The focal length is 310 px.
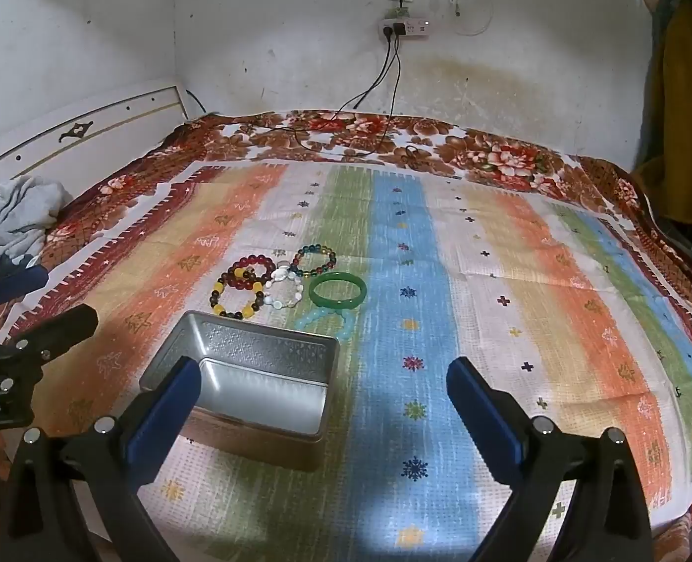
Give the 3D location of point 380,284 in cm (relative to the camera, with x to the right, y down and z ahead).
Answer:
(4.7, 0.5, 41.0)

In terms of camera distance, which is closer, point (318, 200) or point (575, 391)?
point (575, 391)

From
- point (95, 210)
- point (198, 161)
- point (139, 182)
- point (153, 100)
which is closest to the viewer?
point (95, 210)

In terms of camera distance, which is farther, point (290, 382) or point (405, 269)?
point (405, 269)

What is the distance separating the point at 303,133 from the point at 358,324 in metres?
0.833

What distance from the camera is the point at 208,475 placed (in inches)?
7.69

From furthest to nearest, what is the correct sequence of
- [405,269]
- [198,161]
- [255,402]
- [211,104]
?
[211,104]
[198,161]
[405,269]
[255,402]

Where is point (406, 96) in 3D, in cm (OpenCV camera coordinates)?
(24.2, -69.5, 98.8)

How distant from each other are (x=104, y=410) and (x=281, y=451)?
0.636 ft

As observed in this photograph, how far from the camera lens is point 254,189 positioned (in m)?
0.634

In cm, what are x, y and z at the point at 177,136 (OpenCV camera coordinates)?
(-63.9, -55.6, 94.3)

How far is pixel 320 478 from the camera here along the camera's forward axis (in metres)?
0.207

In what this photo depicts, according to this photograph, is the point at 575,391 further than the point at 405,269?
No

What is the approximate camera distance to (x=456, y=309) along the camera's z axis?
378 mm

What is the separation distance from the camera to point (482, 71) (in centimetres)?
85.5

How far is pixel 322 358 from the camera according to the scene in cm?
25.8

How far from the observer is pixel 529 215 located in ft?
2.083

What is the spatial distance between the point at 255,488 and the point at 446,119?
1.225m

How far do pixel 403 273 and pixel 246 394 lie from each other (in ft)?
0.878

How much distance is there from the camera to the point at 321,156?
0.823 meters

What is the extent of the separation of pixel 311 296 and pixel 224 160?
2.147ft

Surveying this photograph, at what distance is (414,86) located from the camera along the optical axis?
3.141 feet

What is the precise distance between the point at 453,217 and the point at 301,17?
0.988 m
